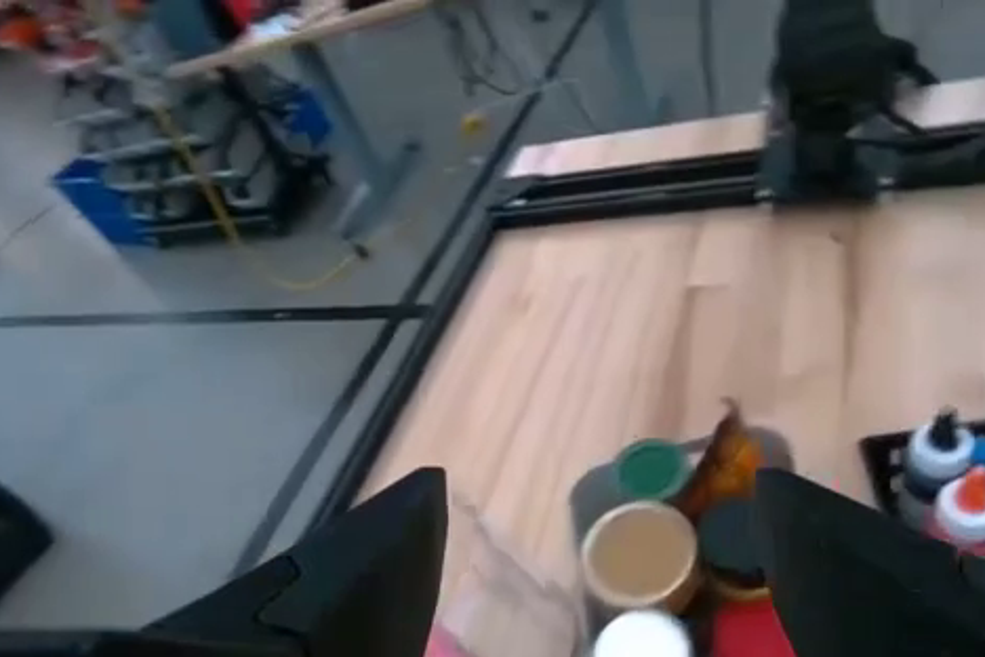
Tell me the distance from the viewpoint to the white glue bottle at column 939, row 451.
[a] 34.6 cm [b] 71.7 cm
a
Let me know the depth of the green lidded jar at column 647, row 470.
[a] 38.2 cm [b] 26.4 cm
a
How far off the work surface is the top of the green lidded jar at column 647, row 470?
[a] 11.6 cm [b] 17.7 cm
a
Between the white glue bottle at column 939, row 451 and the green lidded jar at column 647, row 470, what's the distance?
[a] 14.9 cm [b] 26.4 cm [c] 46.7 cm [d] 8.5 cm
a
